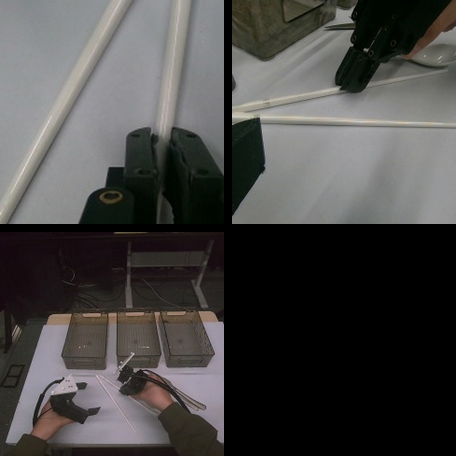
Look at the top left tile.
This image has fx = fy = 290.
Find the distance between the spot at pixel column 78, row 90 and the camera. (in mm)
Estimated at 118 mm.

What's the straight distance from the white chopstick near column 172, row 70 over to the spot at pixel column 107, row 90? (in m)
Close to 0.027 m.

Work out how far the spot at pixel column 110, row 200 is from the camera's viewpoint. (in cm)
6.2 cm, roughly.

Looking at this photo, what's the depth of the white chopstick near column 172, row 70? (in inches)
4.5 in from the camera.

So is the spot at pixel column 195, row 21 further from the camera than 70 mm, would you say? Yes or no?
yes

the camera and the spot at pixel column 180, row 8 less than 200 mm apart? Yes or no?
yes

